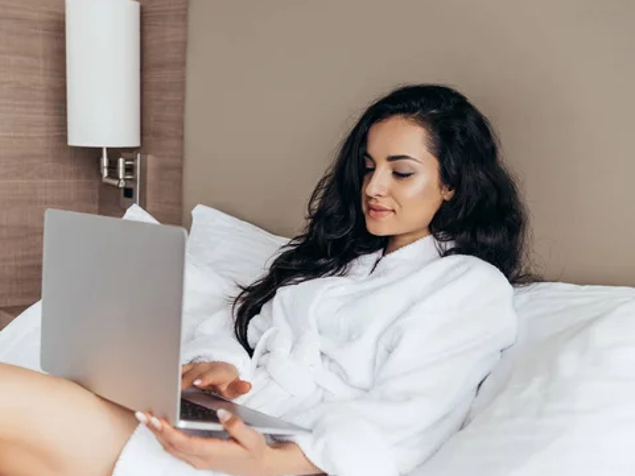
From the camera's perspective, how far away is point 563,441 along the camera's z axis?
1.02 meters

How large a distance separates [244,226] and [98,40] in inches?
29.6

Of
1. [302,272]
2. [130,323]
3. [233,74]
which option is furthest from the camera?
[233,74]

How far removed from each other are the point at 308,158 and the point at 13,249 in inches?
49.6

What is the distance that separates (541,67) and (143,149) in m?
1.47

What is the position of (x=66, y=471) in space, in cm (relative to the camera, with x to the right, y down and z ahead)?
(-36, 33, 116)

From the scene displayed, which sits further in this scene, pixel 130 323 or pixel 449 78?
pixel 449 78

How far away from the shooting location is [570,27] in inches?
59.6

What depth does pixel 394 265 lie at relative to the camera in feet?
4.99

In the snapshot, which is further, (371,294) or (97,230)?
(371,294)

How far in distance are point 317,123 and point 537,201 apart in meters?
0.66

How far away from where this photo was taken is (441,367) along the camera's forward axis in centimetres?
127

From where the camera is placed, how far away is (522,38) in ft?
5.22

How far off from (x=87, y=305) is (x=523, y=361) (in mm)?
633

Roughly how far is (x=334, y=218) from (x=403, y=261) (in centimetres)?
21

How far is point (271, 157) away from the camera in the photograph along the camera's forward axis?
2.20 m

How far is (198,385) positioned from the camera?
135cm

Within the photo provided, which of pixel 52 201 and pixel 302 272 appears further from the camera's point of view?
pixel 52 201

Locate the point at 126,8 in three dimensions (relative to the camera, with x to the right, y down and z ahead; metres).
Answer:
(-0.56, -0.68, 2.43)

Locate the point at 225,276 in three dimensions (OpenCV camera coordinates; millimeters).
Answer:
(-220, 91, 1957)

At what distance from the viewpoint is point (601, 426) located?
1.01 m

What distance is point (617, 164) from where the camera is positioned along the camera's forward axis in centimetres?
146

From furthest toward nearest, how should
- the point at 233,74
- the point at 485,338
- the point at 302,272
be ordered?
the point at 233,74
the point at 302,272
the point at 485,338
